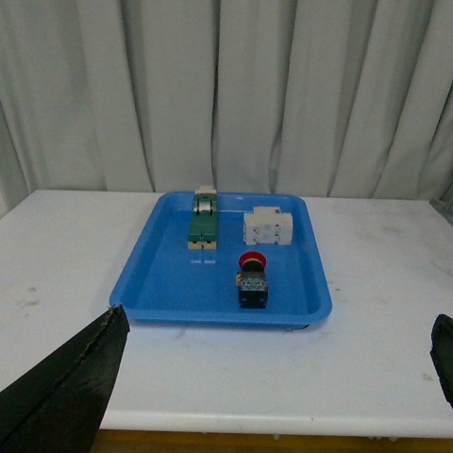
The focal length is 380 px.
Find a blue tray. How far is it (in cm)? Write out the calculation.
Position in the image: (169, 282)
Edge pixels: (130, 255), (320, 262)
Span in pixels = √((320 - 130)² + (262 - 255)²) = 190 px
Physical span ≈ 26.1 cm
Depth = focal length × physical span / span in pixels = 380 × 26.1 / 190 = 52.2 cm
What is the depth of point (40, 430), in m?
0.065
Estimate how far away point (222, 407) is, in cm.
36.0
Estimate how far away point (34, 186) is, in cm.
75.9
